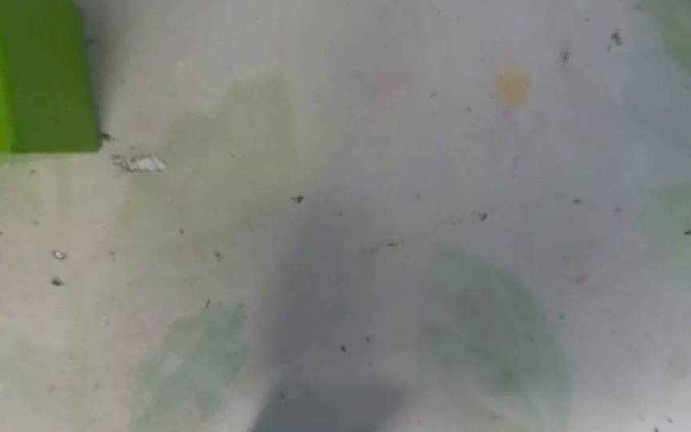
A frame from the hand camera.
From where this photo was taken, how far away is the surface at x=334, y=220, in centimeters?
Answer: 12 cm
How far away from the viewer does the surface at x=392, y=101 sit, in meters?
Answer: 0.12 m
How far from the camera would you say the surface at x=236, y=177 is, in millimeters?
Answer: 118 mm
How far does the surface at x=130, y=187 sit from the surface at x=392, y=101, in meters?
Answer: 0.06 m
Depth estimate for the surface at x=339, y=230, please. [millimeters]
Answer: 119 mm
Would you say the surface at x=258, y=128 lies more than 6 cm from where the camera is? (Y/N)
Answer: Y
